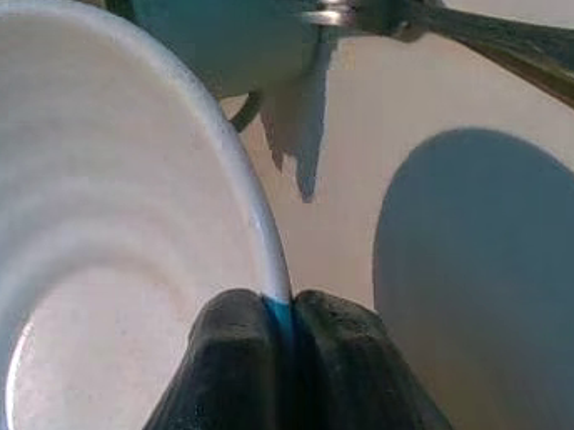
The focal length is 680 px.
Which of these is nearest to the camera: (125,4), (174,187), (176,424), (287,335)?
(176,424)

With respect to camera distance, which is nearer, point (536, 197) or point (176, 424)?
point (176, 424)

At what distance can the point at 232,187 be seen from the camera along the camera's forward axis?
0.328 ft

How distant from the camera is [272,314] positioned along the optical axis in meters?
0.09

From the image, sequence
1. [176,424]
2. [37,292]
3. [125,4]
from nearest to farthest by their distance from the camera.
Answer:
[176,424] < [37,292] < [125,4]

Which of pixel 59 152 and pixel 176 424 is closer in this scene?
pixel 176 424

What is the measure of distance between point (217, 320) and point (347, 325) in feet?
0.05

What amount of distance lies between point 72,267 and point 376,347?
0.368ft

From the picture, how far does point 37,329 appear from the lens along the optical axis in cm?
17.6

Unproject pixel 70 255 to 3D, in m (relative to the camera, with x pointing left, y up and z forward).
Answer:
(0.055, -0.011, 0.169)

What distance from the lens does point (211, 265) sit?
13.6 centimetres

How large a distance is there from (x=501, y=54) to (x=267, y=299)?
0.12m

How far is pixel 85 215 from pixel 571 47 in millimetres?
117

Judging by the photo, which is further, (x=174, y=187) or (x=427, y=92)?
(x=427, y=92)

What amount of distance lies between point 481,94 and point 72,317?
126 mm

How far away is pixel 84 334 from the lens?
16.6cm

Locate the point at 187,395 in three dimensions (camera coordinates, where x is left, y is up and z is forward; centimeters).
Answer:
(1.0, -1.9, 7.0)

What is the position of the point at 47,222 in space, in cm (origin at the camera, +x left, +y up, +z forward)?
(6.1, -0.2, 16.9)

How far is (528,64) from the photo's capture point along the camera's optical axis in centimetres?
17.3

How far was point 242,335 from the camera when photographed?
8.0cm

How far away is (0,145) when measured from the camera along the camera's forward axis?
163 millimetres

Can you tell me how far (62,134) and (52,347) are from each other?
0.06 meters

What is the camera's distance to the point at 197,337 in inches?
3.23
